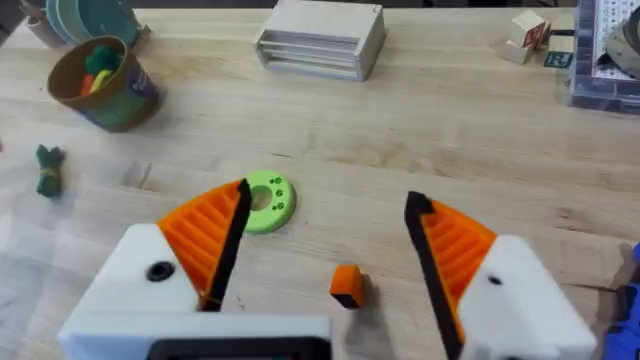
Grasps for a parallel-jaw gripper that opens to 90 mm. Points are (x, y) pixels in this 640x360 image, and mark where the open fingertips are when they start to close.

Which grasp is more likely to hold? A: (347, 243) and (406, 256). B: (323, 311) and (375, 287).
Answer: B

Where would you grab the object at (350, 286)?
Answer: [[326, 283], [367, 283]]

